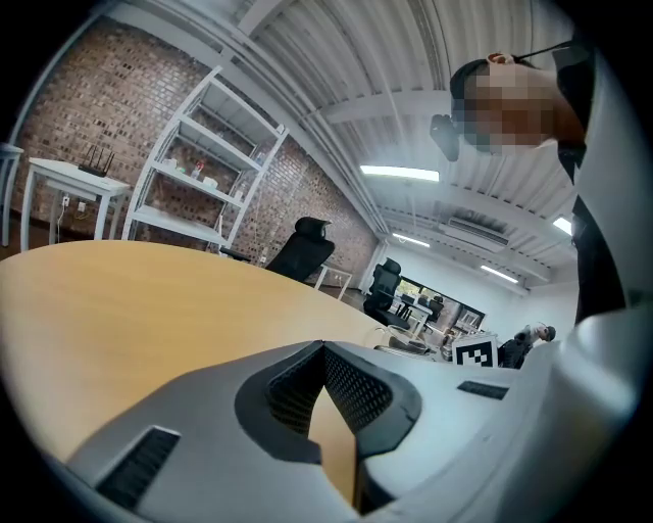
the spot at pixel 193,286 depth: 0.3 m.
the spot at pixel 193,286 ↔ the spot at pixel 346,158 distance: 2.7 m.
the spot at pixel 236,168 depth from viewpoint: 1.6 m.
